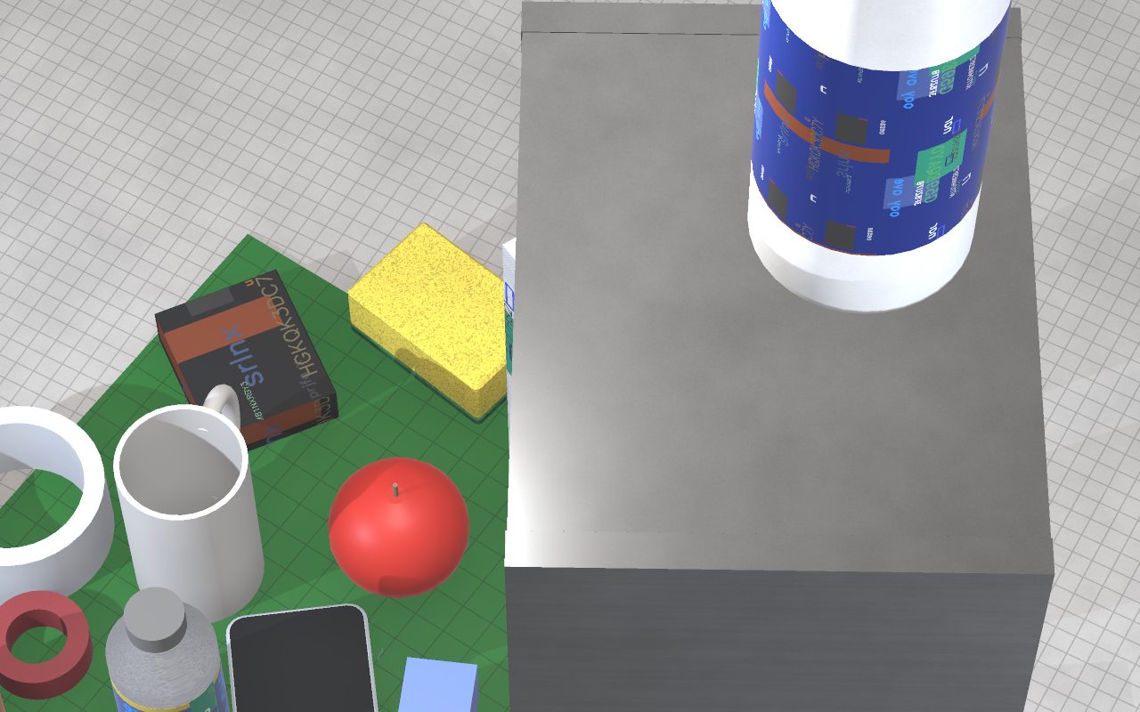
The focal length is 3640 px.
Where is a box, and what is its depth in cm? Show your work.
Location: (250, 358)
Edge pixels: (214, 292), (280, 438)
Size in the image = sqrt((280 - 214)^2 + (438 - 292)^2) = 160 px
Actual size: about 9.1 cm
Distance = focal length * actual size / size in the image = 3640 * 9.1 / 160 = 207.0 cm
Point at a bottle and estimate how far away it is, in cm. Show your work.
Location: (165, 657)
Edge pixels: (107, 664), (216, 644)
Size in the image = sqrt((216 - 107)^2 + (664 - 644)^2) = 111 px
Actual size: about 5.5 cm
Distance = focal length * actual size / size in the image = 3640 * 5.5 / 111 = 180.4 cm
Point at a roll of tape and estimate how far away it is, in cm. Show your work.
Location: (52, 670)
Edge pixels: (46, 591), (46, 699)
Size in the image = 699 - 591 = 108 px
Actual size: about 5.7 cm
Distance = focal length * actual size / size in the image = 3640 * 5.7 / 108 = 192.1 cm
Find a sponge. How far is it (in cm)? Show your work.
Location: (437, 319)
Edge pixels: (406, 371), (486, 267)
Size in the image = sqrt((486 - 406)^2 + (371 - 267)^2) = 131 px
Actual size: about 7.2 cm
Distance = focal length * actual size / size in the image = 3640 * 7.2 / 131 = 200.1 cm
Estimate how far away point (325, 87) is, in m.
2.110
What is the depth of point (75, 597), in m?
1.929
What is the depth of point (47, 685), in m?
1.885
